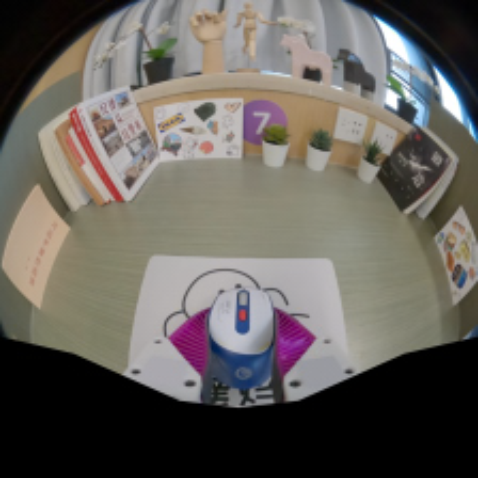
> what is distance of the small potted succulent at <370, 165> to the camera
~34.4 centimeters
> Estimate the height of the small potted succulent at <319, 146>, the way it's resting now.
~9.1 centimeters
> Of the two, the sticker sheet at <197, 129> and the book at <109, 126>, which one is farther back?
The sticker sheet
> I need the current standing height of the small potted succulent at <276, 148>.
~9.0 centimeters
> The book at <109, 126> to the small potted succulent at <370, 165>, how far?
~57.8 centimeters
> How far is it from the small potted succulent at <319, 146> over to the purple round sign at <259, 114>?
~15.2 centimeters
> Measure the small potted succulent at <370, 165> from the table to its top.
~10.5 centimeters
